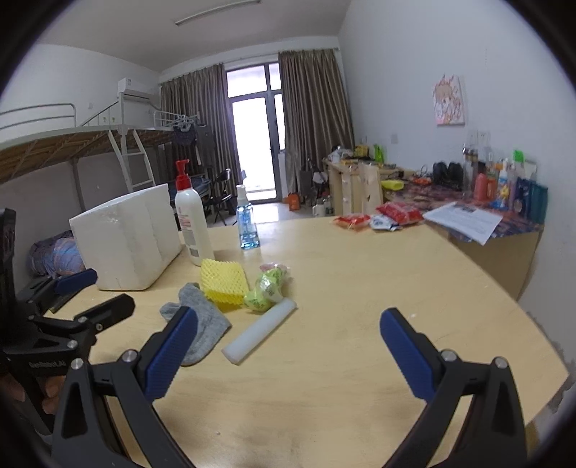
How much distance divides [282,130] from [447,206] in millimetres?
3352

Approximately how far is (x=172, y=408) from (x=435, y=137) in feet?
5.394

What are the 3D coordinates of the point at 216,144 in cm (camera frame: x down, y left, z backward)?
(-170.5, 121.5, -330.2)

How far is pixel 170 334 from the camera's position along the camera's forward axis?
8.0 centimetres

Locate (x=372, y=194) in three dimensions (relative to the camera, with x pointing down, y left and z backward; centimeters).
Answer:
(-22.1, -36.9, -90.1)

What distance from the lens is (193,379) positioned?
0.173 meters

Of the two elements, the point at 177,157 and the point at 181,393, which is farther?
the point at 177,157

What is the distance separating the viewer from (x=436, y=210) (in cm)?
55.5

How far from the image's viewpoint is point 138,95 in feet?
7.411

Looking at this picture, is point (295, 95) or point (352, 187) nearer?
point (352, 187)

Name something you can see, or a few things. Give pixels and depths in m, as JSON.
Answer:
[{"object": "white foam stick", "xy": [259, 331], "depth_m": 0.224}]

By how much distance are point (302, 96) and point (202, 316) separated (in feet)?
11.963

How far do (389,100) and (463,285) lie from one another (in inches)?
81.51

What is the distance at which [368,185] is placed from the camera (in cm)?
94.5

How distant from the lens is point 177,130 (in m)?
2.359

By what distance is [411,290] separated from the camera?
0.868ft

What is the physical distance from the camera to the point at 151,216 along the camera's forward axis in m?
0.351
